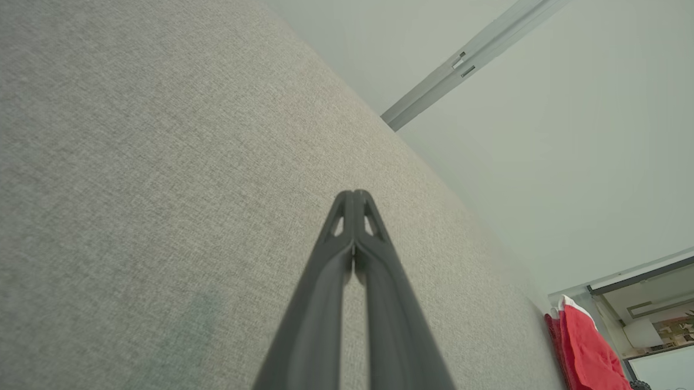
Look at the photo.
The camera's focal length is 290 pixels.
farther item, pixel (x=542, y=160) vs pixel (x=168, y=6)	pixel (x=542, y=160)
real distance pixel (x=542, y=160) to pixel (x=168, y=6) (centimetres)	84
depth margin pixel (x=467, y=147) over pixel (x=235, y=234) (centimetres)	59
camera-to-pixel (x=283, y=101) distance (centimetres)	25
